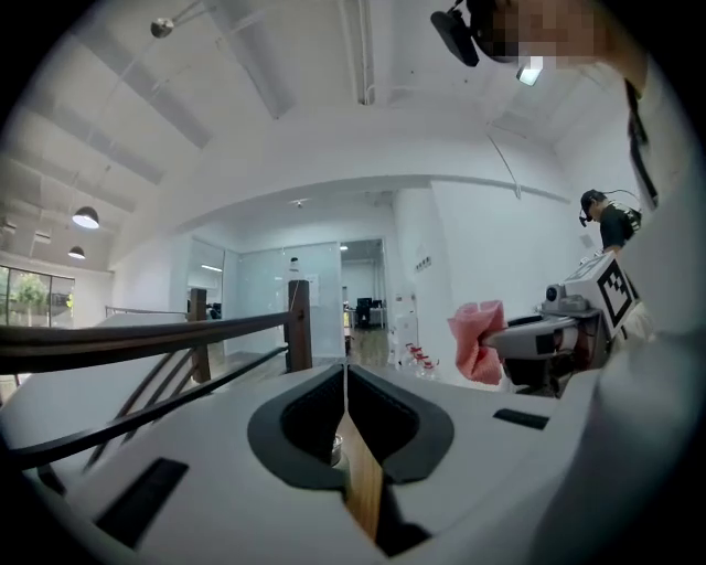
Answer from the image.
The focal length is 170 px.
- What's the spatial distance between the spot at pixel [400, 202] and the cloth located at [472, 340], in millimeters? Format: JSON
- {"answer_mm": 3125}
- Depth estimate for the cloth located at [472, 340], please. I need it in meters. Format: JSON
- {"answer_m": 0.138}
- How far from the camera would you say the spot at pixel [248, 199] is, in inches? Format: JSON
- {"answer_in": 60.8}
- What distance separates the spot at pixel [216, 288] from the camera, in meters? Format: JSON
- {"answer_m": 3.254}
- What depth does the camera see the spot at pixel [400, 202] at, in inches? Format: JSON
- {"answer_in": 108.7}
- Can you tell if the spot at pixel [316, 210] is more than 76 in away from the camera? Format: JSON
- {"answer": true}
